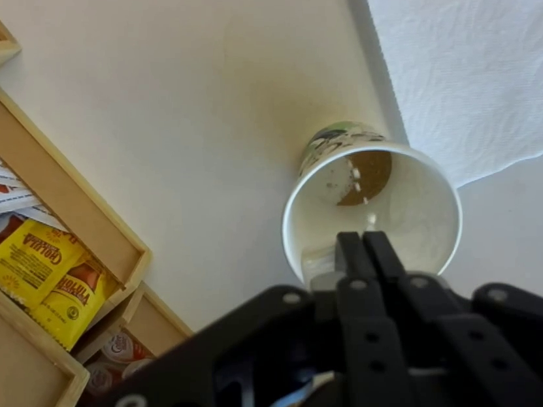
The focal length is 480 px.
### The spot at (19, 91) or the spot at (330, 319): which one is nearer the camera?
The spot at (330, 319)

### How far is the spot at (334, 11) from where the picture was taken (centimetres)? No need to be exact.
Around 30 cm

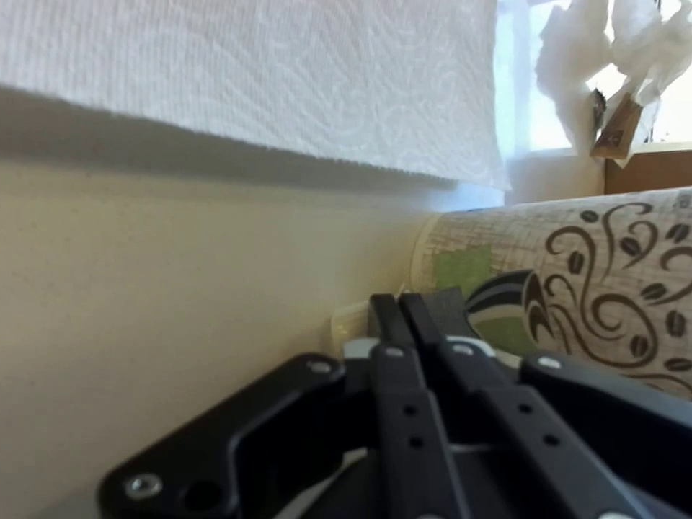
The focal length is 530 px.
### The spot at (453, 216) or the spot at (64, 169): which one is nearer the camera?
The spot at (64, 169)

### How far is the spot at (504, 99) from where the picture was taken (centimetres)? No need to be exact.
Around 33 cm

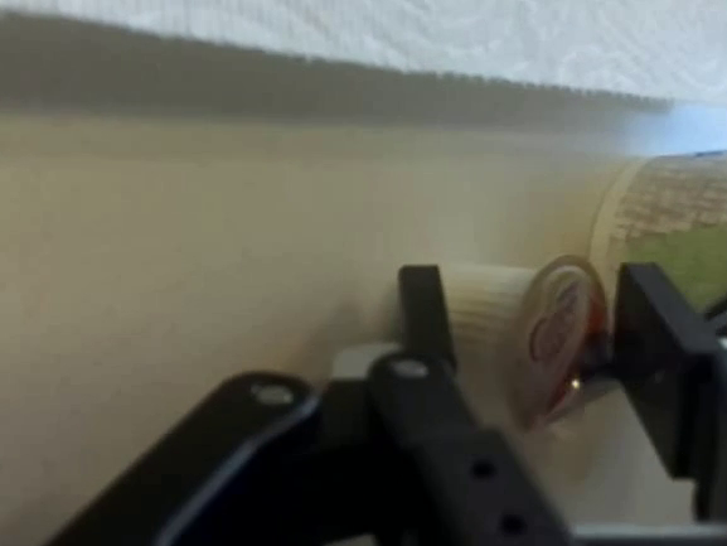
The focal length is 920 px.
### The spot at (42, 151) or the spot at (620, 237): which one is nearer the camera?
The spot at (42, 151)

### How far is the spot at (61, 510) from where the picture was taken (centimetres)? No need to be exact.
Around 13 cm

